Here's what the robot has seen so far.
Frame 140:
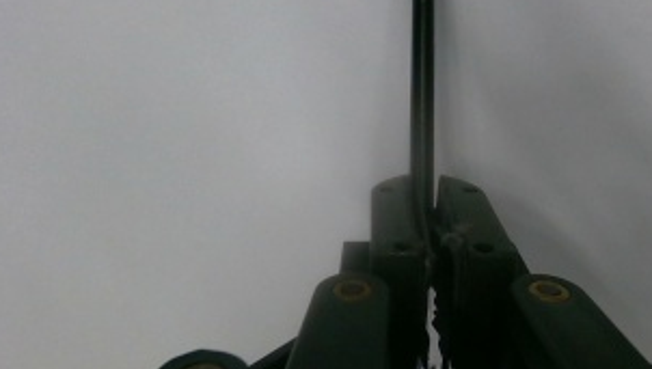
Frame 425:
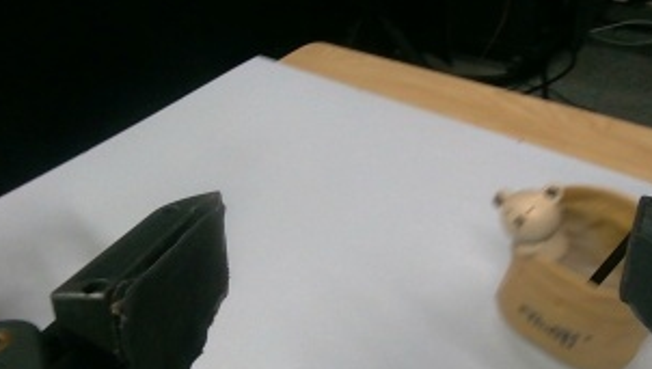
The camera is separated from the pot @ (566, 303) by 21.2 cm.
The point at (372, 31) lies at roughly 160.3 cm from the camera.
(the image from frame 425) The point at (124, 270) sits 6.7 cm from the camera.
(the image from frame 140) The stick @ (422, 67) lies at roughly 12.5 cm from the camera.
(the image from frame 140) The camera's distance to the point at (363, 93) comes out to 13.0 cm.
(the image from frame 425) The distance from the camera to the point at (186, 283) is 7.8 cm.
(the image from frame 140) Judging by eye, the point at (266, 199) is 13.3 cm from the camera.
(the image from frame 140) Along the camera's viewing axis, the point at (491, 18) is 12.4 cm out.
